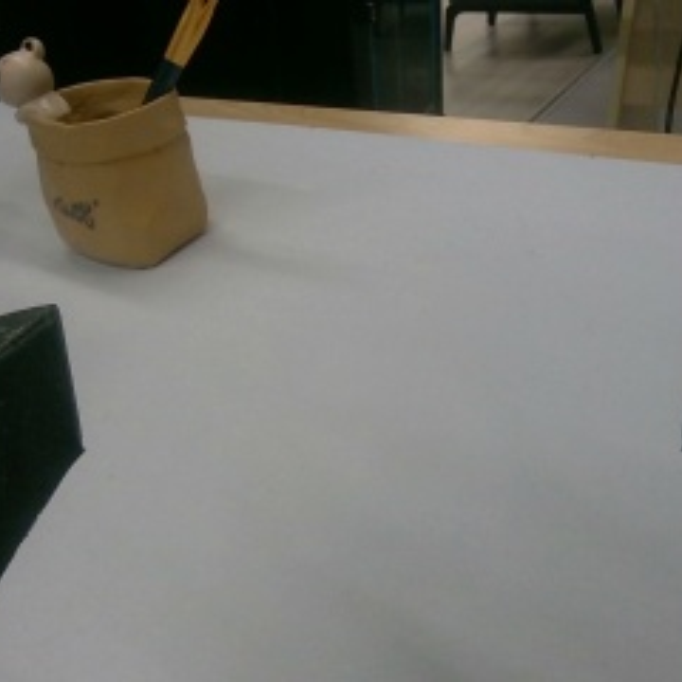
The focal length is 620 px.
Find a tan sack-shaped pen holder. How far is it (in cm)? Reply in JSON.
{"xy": [123, 191], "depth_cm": 29.4}
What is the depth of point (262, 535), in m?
0.181
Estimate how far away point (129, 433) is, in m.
0.223
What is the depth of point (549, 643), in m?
0.145
